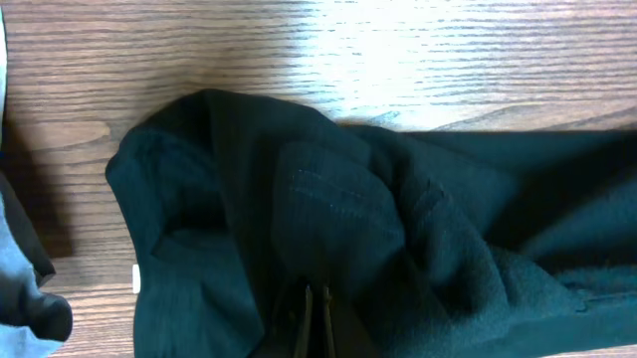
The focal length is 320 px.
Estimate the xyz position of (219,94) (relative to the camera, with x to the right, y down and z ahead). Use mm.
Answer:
(-60, -51, 195)

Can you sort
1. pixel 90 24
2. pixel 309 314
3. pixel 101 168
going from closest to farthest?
1. pixel 309 314
2. pixel 90 24
3. pixel 101 168

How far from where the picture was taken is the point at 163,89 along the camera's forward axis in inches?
7.72

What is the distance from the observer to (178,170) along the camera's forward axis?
0.205m

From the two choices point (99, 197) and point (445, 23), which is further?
point (99, 197)

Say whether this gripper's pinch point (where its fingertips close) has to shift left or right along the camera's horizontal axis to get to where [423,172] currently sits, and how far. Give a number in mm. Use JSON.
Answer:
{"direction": "right", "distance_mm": 67}

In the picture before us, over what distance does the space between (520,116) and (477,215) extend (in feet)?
0.236

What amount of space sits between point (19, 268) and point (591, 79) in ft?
1.180

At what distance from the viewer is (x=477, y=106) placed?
0.695 feet

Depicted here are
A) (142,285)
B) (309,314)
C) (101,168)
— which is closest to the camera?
(309,314)

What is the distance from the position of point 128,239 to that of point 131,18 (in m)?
0.146

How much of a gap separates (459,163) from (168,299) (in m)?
0.231

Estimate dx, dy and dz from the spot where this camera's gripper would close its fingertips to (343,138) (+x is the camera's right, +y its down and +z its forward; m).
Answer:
(0.016, -0.059, 0.106)

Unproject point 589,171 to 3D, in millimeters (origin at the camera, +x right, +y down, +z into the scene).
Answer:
(190, -6, 224)

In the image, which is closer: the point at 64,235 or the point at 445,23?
the point at 445,23

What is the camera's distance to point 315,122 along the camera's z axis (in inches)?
7.80

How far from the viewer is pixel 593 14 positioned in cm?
19.6

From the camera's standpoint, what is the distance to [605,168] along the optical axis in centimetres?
22.4

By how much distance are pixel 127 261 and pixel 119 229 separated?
0.087 ft

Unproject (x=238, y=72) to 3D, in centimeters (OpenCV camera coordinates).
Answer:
(-4.9, -6.5, 19.5)

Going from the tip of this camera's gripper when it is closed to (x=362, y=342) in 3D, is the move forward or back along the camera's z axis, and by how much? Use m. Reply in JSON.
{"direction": "back", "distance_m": 0.036}

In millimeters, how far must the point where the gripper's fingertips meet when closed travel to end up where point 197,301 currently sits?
179

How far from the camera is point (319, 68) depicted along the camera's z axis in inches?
7.76

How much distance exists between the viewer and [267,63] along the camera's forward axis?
0.194 meters

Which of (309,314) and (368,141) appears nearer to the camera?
(309,314)

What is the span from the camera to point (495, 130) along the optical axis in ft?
0.717

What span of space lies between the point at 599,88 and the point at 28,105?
36.4 centimetres
